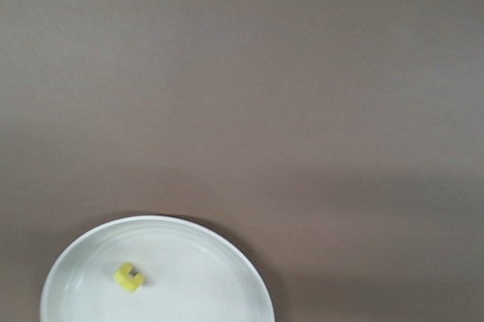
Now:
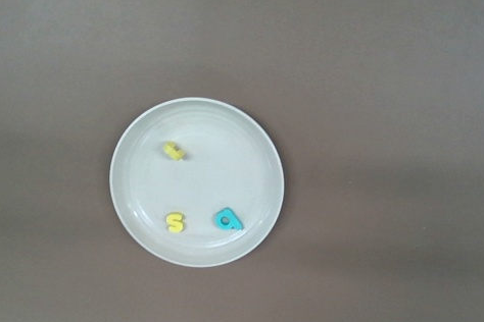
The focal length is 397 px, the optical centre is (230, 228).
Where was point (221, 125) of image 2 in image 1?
[192, 246]
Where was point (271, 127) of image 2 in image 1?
[258, 249]
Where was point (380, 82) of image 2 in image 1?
[403, 198]
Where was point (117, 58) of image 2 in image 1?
[57, 156]
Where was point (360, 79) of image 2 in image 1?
[377, 194]
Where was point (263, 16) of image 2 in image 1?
[251, 112]
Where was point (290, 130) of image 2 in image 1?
[284, 254]
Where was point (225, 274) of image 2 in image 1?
out of view
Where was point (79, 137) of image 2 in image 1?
[6, 250]
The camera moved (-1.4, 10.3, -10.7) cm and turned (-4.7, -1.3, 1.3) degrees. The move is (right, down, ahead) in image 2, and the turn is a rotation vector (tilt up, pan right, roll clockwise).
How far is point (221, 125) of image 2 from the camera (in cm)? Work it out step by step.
In image 1: (192, 246)
Lens distortion: small
Without the rotation = (192, 246) rotated by (4.7, 1.3, -1.3) degrees = (201, 214)
Parallax in y = 214 - 125 = 89 px
Pixels from centre = 214 - 228 = -14 px
Depth = (focal length × move down - pixels from centre × move ahead) / parallax = (397 × 10.3 - (-14) × (-10.7)) / 89 = (4089.1 - 149.8) / 89 = 3939.3 / 89 = 44.3 cm
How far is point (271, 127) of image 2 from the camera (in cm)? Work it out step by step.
In image 1: (258, 249)
Lens distortion: small
Without the rotation = (258, 249) rotated by (4.7, 1.3, -1.3) degrees = (267, 216)
Parallax in y = 216 - 127 = 89 px
Pixels from centre = 216 - 228 = -12 px
Depth = (focal length × move down - pixels from centre × move ahead) / parallax = (397 × 10.3 - (-12) × (-10.7)) / 89 = (4089.1 - 128.4) / 89 = 3960.7 / 89 = 44.5 cm
